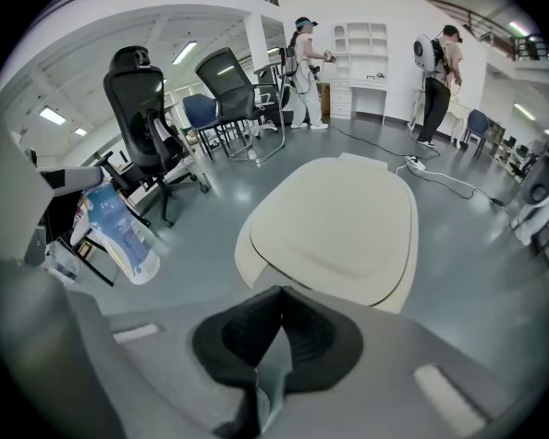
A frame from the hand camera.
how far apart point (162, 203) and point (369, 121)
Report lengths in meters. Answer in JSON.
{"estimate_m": 3.24}
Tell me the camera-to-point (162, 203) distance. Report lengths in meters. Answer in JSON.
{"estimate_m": 0.92}
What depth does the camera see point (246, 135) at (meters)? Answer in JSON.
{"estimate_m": 2.06}
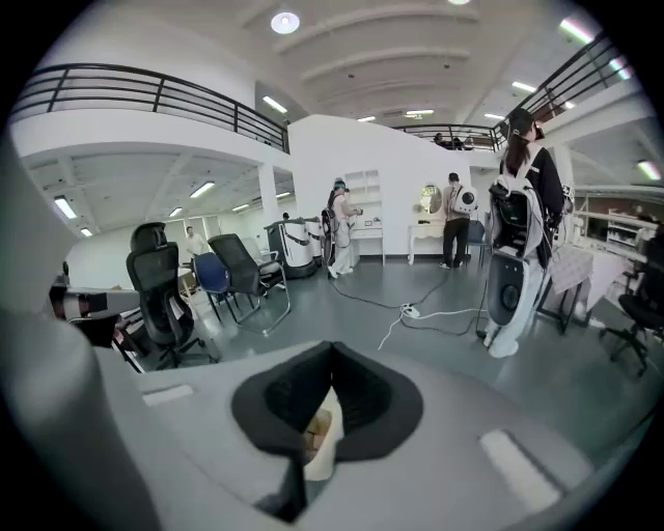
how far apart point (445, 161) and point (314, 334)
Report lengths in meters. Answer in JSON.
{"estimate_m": 3.90}
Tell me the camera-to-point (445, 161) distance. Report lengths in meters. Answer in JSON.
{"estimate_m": 2.48}
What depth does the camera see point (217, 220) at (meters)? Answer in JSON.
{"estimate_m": 5.45}
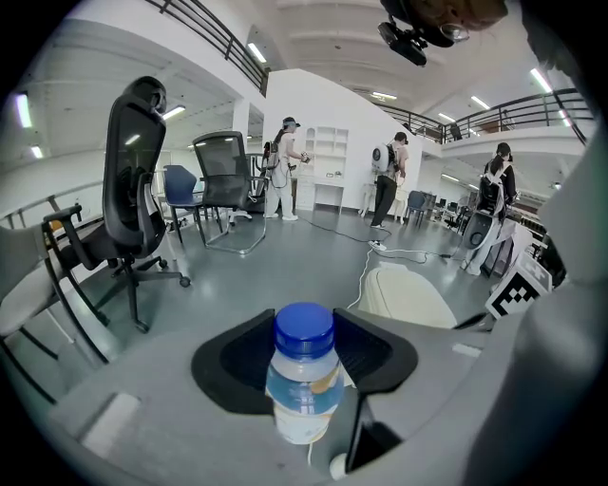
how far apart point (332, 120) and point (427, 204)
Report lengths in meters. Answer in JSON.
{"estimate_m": 5.70}
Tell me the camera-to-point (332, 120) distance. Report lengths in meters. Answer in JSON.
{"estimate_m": 2.76}
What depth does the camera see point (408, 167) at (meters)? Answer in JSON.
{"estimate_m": 2.92}
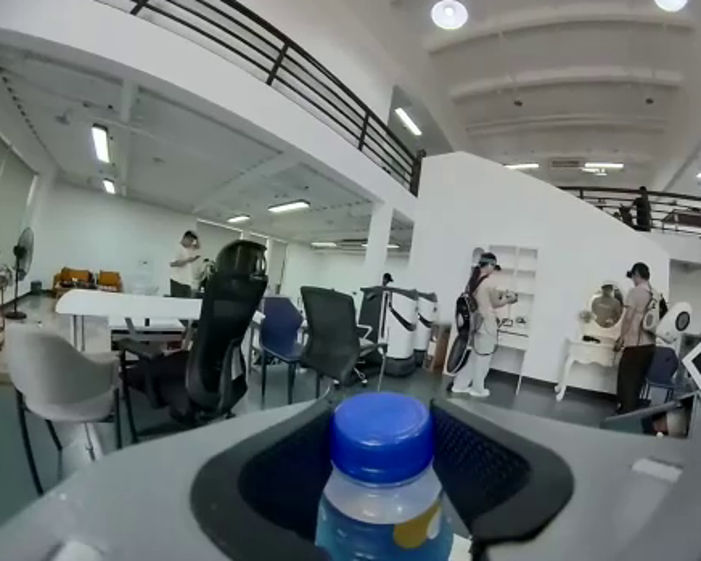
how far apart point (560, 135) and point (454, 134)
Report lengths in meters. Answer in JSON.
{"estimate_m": 3.36}
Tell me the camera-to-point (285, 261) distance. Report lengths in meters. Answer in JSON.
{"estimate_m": 6.77}
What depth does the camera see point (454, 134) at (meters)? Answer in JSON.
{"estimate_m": 5.56}
